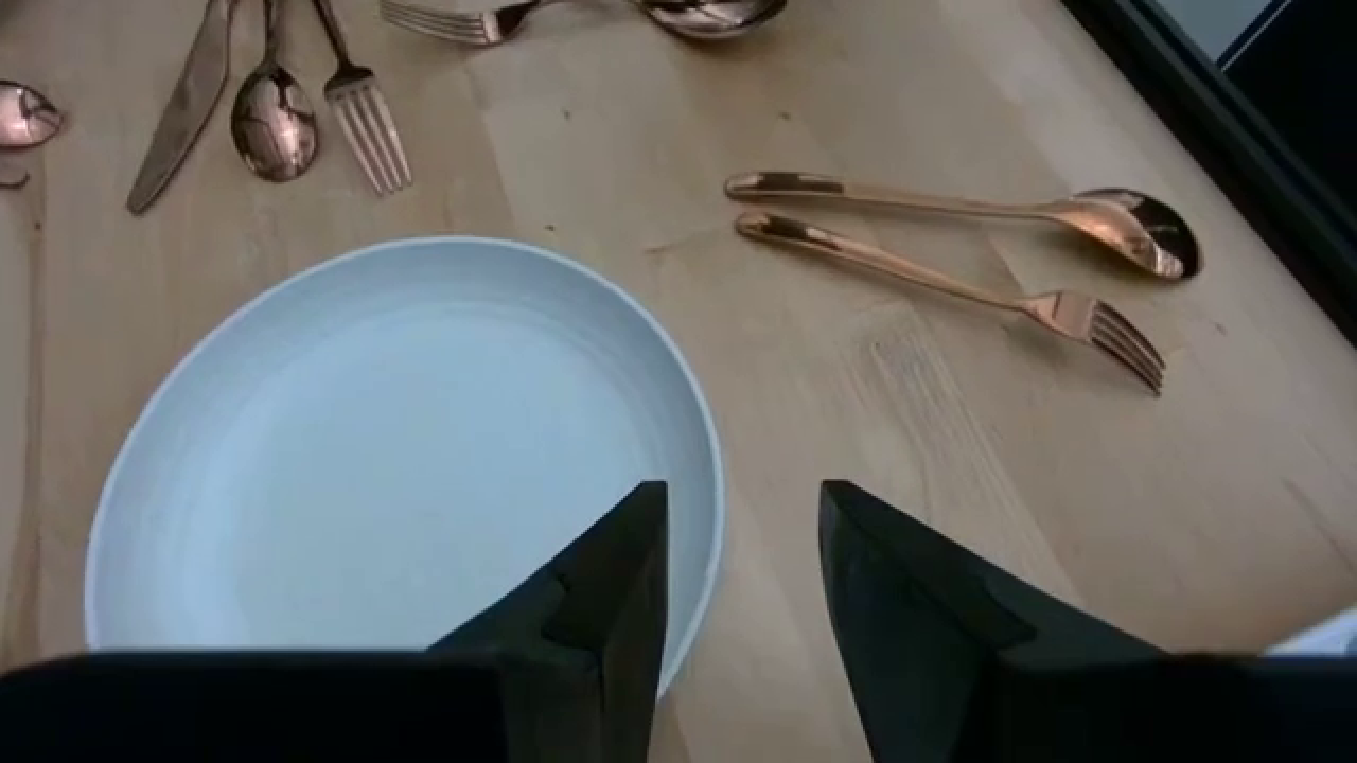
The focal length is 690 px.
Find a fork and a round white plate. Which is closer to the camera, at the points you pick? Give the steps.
Fork: at (955, 278), depth ≈ 27.7 cm
Round white plate: at (384, 467), depth ≈ 24.2 cm
Compare the depths: 24.2 < 27.7
Closer: round white plate
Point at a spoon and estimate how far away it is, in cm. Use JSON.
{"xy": [955, 204], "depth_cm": 29.4}
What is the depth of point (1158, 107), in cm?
32.3
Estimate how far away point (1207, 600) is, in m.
0.232
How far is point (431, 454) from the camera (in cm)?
24.4
